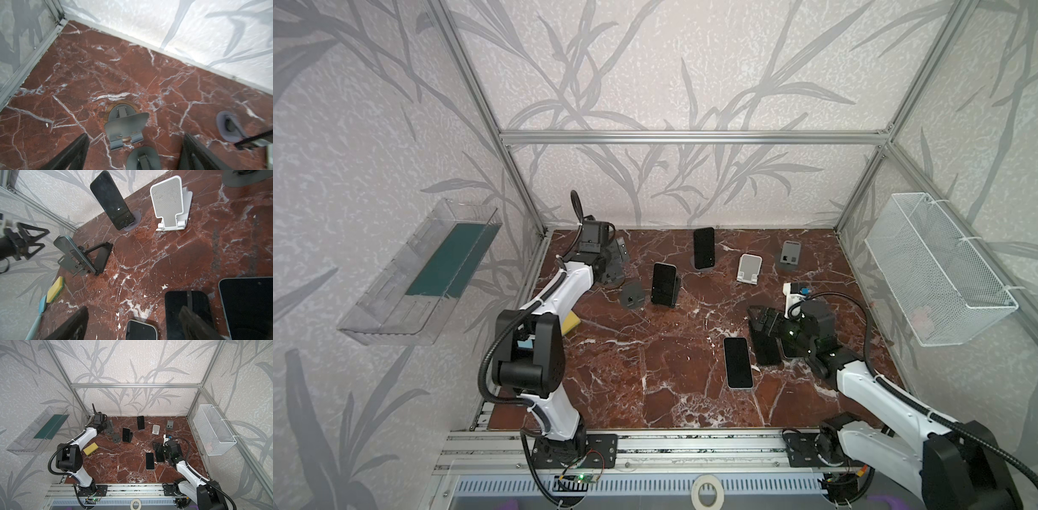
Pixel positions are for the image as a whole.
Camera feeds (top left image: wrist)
The empty grey stand @ (x=125, y=125) lies ahead of the gripper tips, along the gripper axis, by 4.3 cm.
